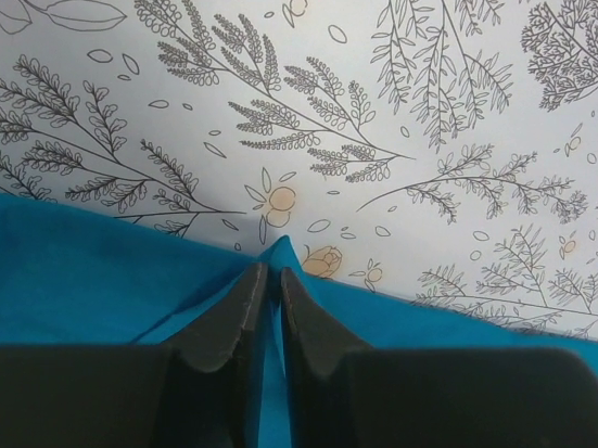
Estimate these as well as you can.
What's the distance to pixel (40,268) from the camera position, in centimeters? around 14.0cm
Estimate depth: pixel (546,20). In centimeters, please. around 16.4cm
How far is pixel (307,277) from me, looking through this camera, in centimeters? around 18.4cm
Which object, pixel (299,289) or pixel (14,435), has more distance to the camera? pixel (299,289)
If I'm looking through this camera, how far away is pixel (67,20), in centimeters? around 11.4cm
